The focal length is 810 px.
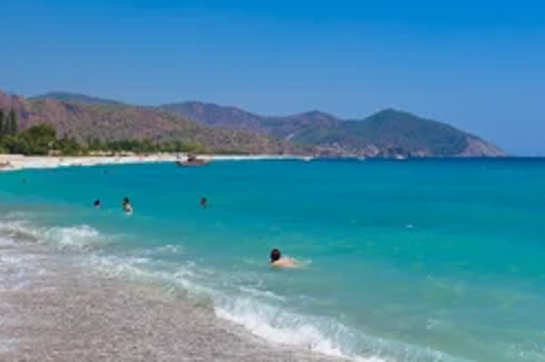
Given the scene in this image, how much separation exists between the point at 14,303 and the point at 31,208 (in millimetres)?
32616

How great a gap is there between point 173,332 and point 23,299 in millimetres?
4060

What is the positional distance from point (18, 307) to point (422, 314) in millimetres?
7832

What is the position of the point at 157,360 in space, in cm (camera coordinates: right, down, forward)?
(-163, 254, 1176)

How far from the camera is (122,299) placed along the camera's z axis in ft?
55.5

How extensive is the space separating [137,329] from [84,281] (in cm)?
579

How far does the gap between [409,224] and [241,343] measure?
28.8m

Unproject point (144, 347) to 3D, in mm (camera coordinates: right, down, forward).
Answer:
(-1946, 2518, 12572)

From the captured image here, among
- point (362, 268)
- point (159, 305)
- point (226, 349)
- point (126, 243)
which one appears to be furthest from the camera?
point (126, 243)

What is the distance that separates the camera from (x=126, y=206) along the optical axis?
44.7m

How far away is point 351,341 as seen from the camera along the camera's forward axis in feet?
45.3

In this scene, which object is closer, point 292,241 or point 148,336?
point 148,336

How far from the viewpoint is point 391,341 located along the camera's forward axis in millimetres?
13894

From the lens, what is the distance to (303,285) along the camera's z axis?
19908mm

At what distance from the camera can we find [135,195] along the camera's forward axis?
68.4m

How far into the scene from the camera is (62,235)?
30.9 m

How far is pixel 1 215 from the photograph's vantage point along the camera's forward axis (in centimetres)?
4126

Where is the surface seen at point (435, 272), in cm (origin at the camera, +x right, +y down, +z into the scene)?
(455, 253, 2283)

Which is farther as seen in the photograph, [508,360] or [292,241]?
[292,241]

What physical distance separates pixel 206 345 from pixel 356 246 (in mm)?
17474

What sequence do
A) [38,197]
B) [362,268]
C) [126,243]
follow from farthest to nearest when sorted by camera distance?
1. [38,197]
2. [126,243]
3. [362,268]

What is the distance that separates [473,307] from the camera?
17.4 metres

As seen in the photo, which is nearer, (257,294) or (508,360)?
(508,360)
